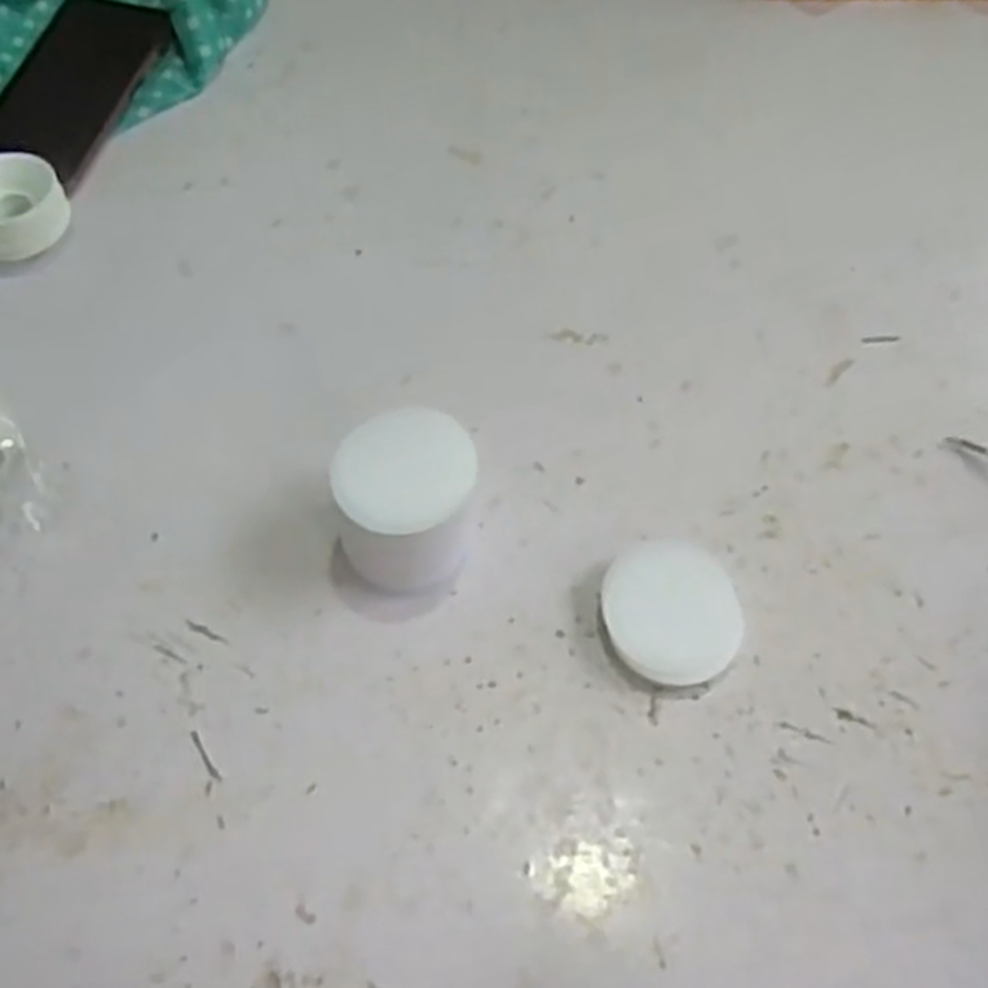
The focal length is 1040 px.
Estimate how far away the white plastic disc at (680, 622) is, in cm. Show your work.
Edges: (671, 540), (671, 686)
Actual size ≈ 6.6 cm
Apparent size = 686 - 540 = 146 px
Distance from the camera = focal length × actual size / apparent size = 1040 × 6.6 / 146 = 47.0 cm
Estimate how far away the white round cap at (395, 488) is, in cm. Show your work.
Edges: (407, 407), (406, 591)
Actual size ≈ 8.2 cm
Apparent size = √((407 - 406)² + (591 - 407)²) = 184 px
Distance from the camera = focal length × actual size / apparent size = 1040 × 8.2 / 184 = 46.3 cm
